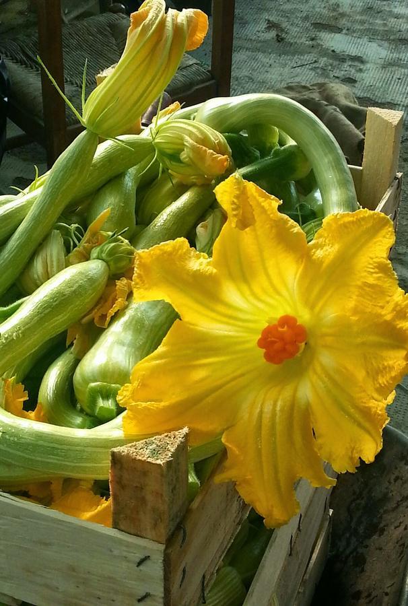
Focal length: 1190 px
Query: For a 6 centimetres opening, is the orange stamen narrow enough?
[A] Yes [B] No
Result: A
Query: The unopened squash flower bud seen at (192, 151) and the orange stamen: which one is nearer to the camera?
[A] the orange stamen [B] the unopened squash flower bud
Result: A
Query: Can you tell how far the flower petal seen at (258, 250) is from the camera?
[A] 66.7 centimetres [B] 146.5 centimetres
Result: A
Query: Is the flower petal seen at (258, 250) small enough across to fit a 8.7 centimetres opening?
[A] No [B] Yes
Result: B
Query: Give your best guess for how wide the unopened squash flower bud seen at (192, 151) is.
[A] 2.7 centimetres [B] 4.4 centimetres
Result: B
